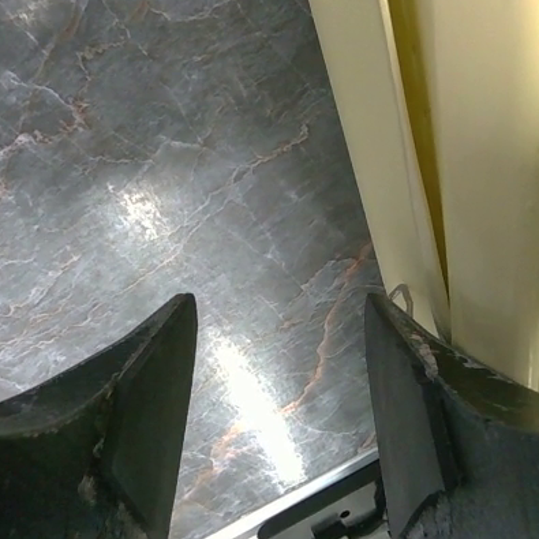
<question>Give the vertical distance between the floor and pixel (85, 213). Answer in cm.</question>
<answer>approximately 0.0 centimetres</answer>
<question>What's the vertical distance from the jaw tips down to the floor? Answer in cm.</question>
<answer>approximately 6.8 centimetres</answer>
